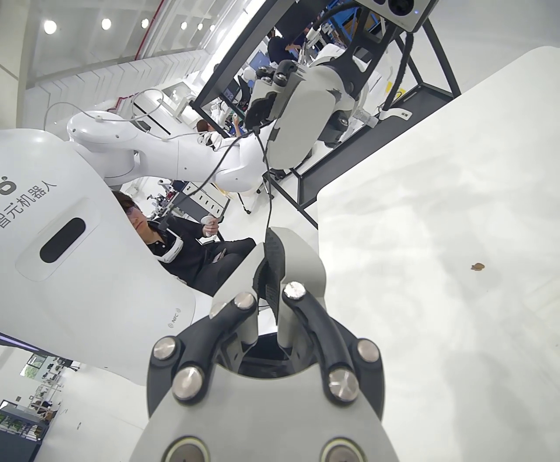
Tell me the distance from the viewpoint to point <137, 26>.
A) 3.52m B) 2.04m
A
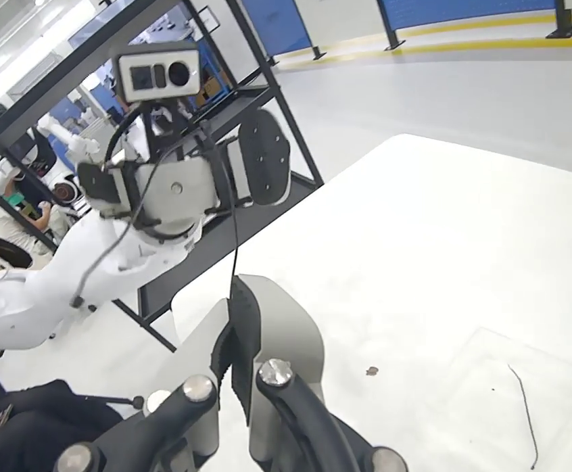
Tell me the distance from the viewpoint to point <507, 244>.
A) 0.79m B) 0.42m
B
